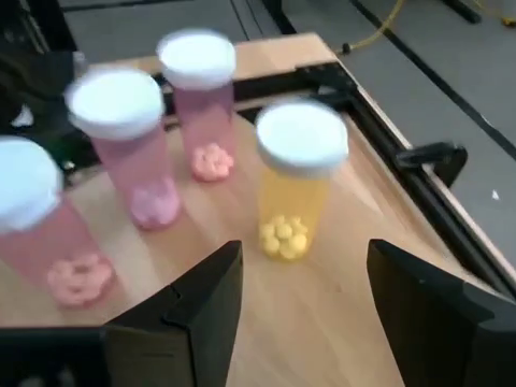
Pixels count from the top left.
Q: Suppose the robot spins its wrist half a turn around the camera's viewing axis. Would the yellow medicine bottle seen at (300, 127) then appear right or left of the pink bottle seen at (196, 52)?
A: left
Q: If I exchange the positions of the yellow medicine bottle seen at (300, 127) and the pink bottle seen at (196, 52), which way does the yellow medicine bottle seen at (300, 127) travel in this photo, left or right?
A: left
